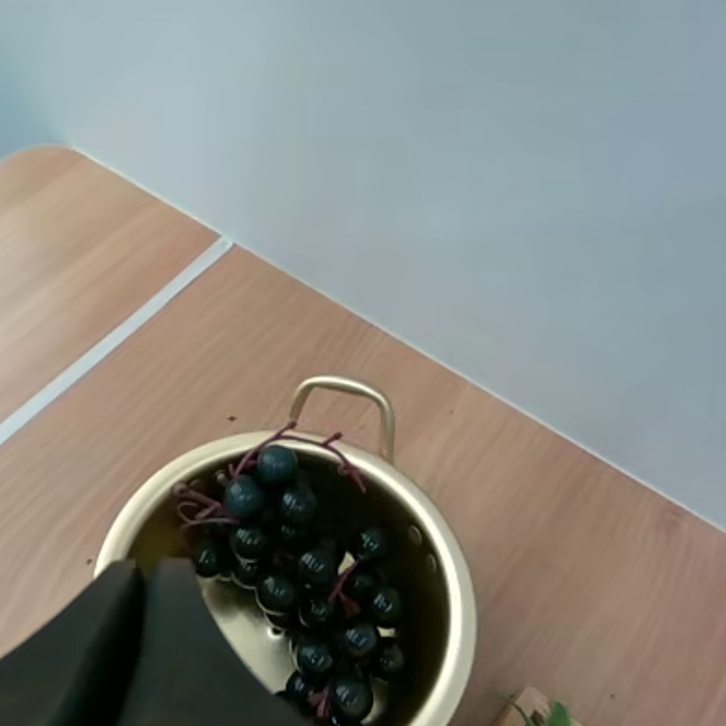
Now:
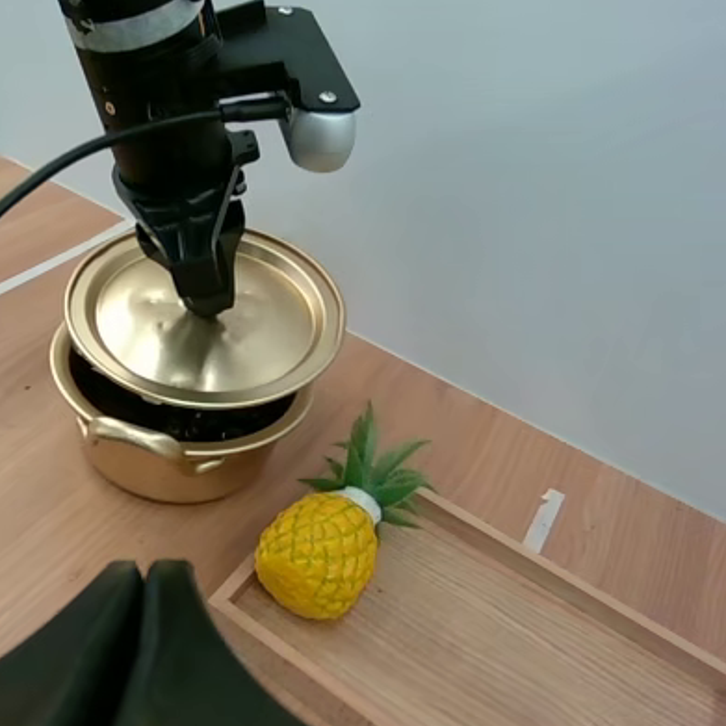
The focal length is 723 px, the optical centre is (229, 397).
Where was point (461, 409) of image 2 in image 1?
[703, 561]
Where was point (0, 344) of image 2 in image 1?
[61, 483]
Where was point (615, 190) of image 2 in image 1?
out of view
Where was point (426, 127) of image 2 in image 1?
[683, 180]
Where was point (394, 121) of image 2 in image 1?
[622, 165]
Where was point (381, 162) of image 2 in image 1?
[594, 221]
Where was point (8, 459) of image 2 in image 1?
hidden
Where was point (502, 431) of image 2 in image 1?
out of view
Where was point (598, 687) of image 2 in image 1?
out of view
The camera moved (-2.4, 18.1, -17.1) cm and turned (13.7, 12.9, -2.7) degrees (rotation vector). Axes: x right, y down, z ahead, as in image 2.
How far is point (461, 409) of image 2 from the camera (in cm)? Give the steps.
Match in image 1: (703, 561)
Lens distortion: small
Without the rotation = (703, 561) rotated by (-13.7, -12.9, 2.7) degrees = (514, 745)
Disparity in y = 745 - 409 = 336 px
Pixels from centre = 745 - 397 = 348 px
Depth = (focal length · move down - pixels from centre · move ahead) / disparity = (723 · 18.1 - 348 · (-17.1)) / 336 = (13086.3 - (-5950.8)) / 336 = 19037.1 / 336 = 56.7 cm
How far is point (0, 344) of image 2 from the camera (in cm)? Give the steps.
Match in image 1: (61, 483)
Lens distortion: small
Without the rotation = (61, 483) rotated by (-13.7, -12.9, 2.7) degrees = (-150, 670)
Disparity in y = 670 - 344 = 326 px
Pixels from centre = 670 - 397 = 273 px
Depth = (focal length · move down - pixels from centre · move ahead) / disparity = (723 · 18.1 - 273 · (-17.1)) / 326 = (13086.3 - (-4668.3)) / 326 = 17754.6 / 326 = 54.5 cm
